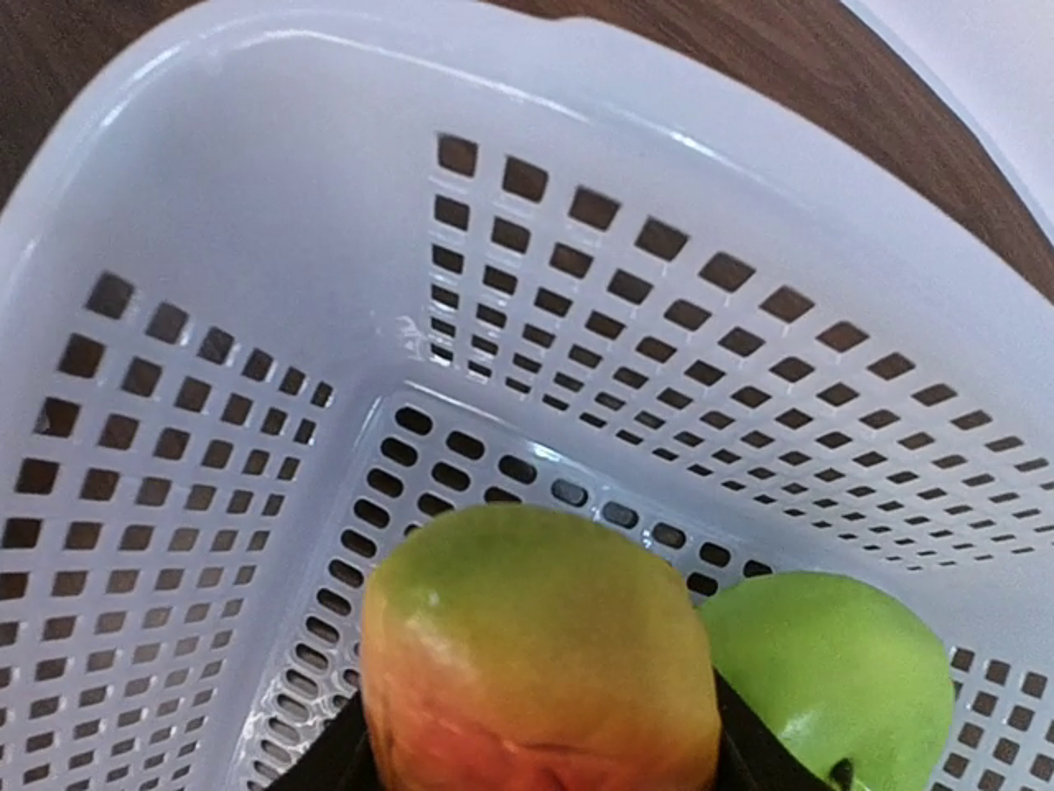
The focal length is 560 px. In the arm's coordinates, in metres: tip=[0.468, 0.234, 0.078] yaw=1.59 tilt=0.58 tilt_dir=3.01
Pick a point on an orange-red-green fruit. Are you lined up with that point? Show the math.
Orange-red-green fruit: at (527, 627)
Going straight down, the gripper lands at: (544, 691)
Gap right in the image: about -0.005 m
Gap up in the image: about 0.021 m
Image right, in the arm's axes = (cos(yaw), sin(yaw)) = (cos(1.59), sin(1.59)) = (-0.019, 1.000)
Image up, in the arm's axes = (-sin(yaw), cos(yaw)) = (-1.000, -0.019)
Move = gap right * image right + gap up * image up = -0.005 * (-0.019, 1.000) + 0.021 * (-1.000, -0.019) = (-0.021, -0.005) m
Goal = tip + move = (0.468, 0.234) + (-0.021, -0.005) = (0.447, 0.229) m
Distance to move = sqrt((-0.021)^2 + (-0.005)^2) = 0.022 m
Lined up (within 0.02 m)? 0.022 >= 0.02, so no
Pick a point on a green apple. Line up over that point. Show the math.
Green apple: at (824, 676)
Going straight down, the gripper lands at: (544, 691)
Gap right in the image: about 0.055 m
Gap up in the image: about -0.002 m
Image right, in the arm's axes = (cos(yaw), sin(yaw)) = (cos(1.59), sin(1.59)) = (-0.019, 1.000)
Image up, in the arm's axes = (-sin(yaw), cos(yaw)) = (-1.000, -0.019)
Move = gap right * image right + gap up * image up = 0.055 * (-0.019, 1.000) + (-0.002) * (-1.000, -0.019) = (0.001, 0.055) m
Goal = tip + move = (0.468, 0.234) + (0.001, 0.055) = (0.469, 0.289) m
Distance to move = sqrt(0.001^2 + 0.055^2) = 0.055 m
Lined up already (within 0.02 m)? 0.055 >= 0.02, so no
